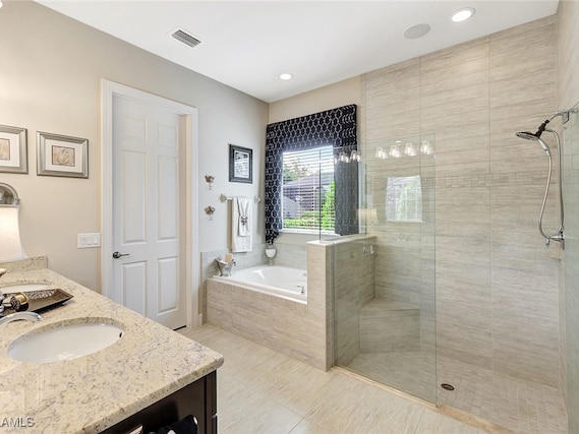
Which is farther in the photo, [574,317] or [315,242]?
[315,242]

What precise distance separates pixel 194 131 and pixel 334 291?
2192 millimetres

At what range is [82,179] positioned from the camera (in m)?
2.35

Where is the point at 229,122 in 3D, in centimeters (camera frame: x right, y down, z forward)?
(-73, -114, 348)

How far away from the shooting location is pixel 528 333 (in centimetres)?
225

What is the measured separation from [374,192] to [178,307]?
2.38 m

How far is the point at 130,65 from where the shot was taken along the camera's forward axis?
262cm

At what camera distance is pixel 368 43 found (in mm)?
2519

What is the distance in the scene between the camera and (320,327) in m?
2.38

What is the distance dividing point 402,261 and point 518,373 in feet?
3.91

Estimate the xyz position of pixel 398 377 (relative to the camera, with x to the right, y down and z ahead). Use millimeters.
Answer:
(838, 1238, 2216)

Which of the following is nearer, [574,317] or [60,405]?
[60,405]

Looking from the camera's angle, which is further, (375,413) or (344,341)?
(344,341)

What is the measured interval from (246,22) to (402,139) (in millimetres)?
1601

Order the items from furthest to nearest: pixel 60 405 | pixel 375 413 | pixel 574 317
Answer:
pixel 375 413, pixel 574 317, pixel 60 405

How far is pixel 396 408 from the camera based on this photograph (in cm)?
192

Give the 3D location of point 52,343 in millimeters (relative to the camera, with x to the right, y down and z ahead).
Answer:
(-945, 503, 1145)

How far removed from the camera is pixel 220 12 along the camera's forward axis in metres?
2.15

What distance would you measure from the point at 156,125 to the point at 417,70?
262 centimetres

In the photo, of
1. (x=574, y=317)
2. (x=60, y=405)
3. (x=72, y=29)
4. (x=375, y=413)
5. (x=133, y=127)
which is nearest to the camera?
(x=60, y=405)

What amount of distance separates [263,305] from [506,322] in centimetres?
205

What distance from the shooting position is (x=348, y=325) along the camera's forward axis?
2.54 metres

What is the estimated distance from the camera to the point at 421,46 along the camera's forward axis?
8.45 feet
